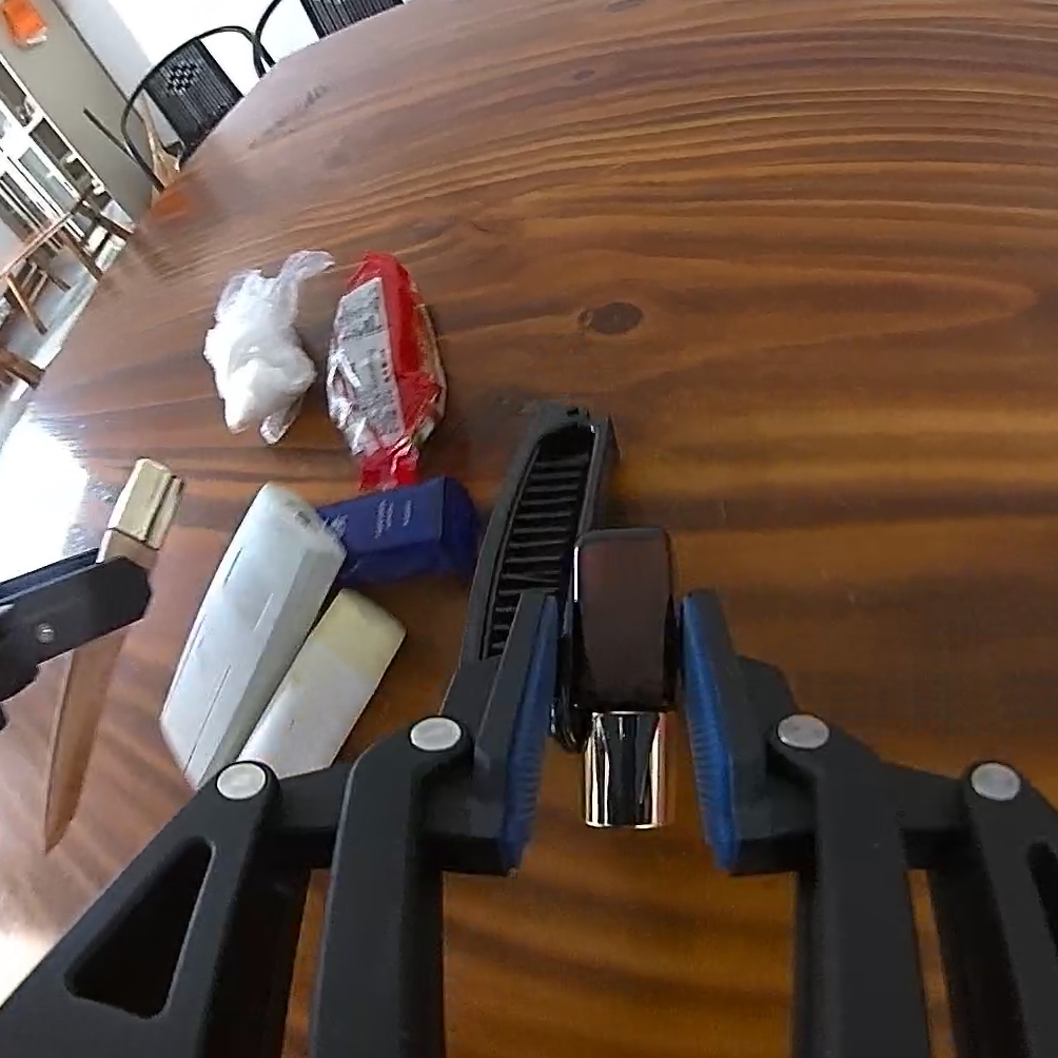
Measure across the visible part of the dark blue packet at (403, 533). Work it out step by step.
Actual size ≈ 2.7 cm
Edge pixels: (393, 489), (414, 578)
Size in the image = √((414 - 393)² + (578 - 489)²) = 91 px
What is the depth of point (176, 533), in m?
0.238
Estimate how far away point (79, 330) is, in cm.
41.9
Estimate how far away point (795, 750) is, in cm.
7.3
